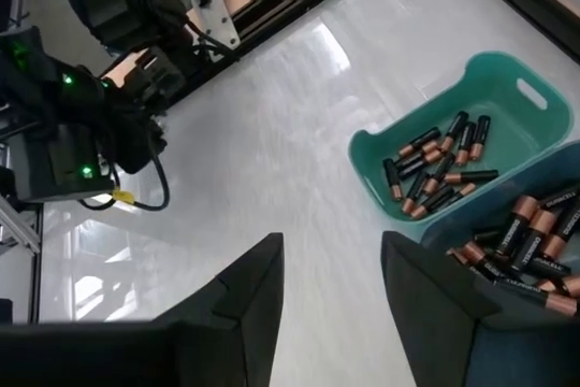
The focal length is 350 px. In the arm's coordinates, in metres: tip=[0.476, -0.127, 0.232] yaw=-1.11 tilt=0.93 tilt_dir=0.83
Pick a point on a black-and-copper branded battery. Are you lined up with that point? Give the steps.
Black-and-copper branded battery: pixel (524, 209)
Where the gripper would land if lowered vertically: (430, 326)
Gap right in the image ≈ 0.085 m
Gap up in the image ≈ 0.075 m
Image right, in the arm's axes = (cos(yaw), sin(yaw)) = (cos(-1.11), sin(-1.11)) = (0.445, -0.896)
Image up, in the arm's axes = (-sin(yaw), cos(yaw)) = (0.896, 0.445)
Move = gap right × image right + gap up × image up = 0.085 × (0.445, -0.896) + 0.075 × (0.896, 0.445) = (0.105, -0.043) m
Goal = tip + move = (0.476, -0.127) + (0.105, -0.043) = (0.581, -0.170) m
Length of the move = √(0.105² + (-0.043)²) = 0.113 m
Lined up (within 0.02 m)? 0.113 ≥ 0.02, so no
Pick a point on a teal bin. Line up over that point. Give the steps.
Teal bin: pixel (501, 90)
Where the gripper would land if lowered vertically: (430, 326)
Gap right in the image ≈ 0.095 m
Gap up in the image ≈ 0.184 m
Image right, in the arm's axes = (cos(yaw), sin(yaw)) = (cos(-1.11), sin(-1.11)) = (0.445, -0.896)
Image up, in the arm's axes = (-sin(yaw), cos(yaw)) = (0.896, 0.445)
Move = gap right × image right + gap up × image up = 0.095 × (0.445, -0.896) + 0.184 × (0.896, 0.445) = (0.207, -0.003) m
Goal = tip + move = (0.476, -0.127) + (0.207, -0.003) = (0.683, -0.130) m
Length of the move = √(0.207² + (-0.003)²) = 0.207 m
Lined up before moving (within 0.02 m)? 0.207 ≥ 0.02, so no
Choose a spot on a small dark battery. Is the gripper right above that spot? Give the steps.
Small dark battery: pixel (458, 124)
Where the gripper would land if lowered vertically: (430, 326)
Gap right in the image ≈ 0.056 m
Gap up in the image ≈ 0.172 m
Image right, in the arm's axes = (cos(yaw), sin(yaw)) = (cos(-1.11), sin(-1.11)) = (0.445, -0.896)
Image up, in the arm's axes = (-sin(yaw), cos(yaw)) = (0.896, 0.445)
Move = gap right × image right + gap up × image up = 0.056 × (0.445, -0.896) + 0.172 × (0.896, 0.445) = (0.179, 0.026) m
Goal = tip + move = (0.476, -0.127) + (0.179, 0.026) = (0.655, -0.101) m
Length of the move = √(0.179² + 0.026²) = 0.181 m
Lined up (within 0.02 m)? 0.181 ≥ 0.02, so no
